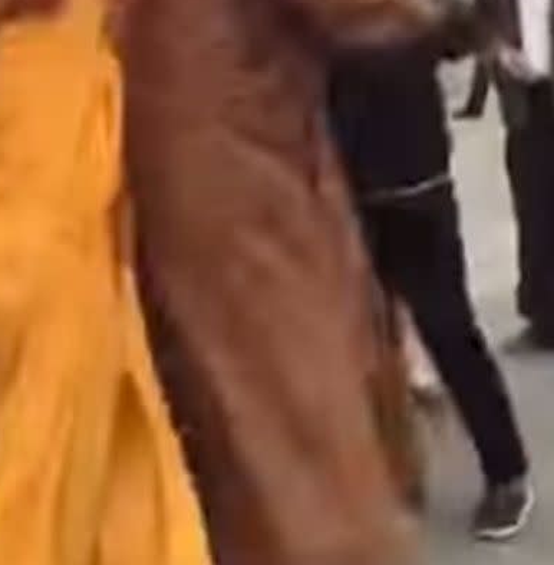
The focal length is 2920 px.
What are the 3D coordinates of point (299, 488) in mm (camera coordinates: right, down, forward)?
(42, 385, 5485)

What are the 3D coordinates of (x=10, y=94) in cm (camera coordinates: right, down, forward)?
(-47, -33, 517)

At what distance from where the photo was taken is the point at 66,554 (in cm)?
523

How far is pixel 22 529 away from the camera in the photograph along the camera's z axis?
519 centimetres

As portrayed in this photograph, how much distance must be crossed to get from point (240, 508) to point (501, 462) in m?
1.71

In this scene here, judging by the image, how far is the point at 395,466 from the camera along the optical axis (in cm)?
603

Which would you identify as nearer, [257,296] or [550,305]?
[257,296]

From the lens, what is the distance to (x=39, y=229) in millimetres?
5192

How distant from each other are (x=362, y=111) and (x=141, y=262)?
3.79 ft

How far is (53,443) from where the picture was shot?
520 cm

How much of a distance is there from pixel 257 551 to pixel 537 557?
5.20ft

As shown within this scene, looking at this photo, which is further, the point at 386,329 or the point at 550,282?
the point at 550,282

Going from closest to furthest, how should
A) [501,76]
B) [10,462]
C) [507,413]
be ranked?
[10,462]
[507,413]
[501,76]

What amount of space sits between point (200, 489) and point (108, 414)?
33 cm

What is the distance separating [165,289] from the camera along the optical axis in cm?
552

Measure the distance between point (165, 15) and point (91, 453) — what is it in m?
0.85

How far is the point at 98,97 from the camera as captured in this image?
525 centimetres

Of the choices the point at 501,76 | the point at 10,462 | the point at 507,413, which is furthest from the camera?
the point at 501,76

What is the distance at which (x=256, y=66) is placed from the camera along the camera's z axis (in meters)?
5.49

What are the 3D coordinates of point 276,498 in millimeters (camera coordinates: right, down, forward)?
(-1, 403, 5477)

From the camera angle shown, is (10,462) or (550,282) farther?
(550,282)

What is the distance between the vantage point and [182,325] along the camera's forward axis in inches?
217

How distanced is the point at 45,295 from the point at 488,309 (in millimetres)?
5214
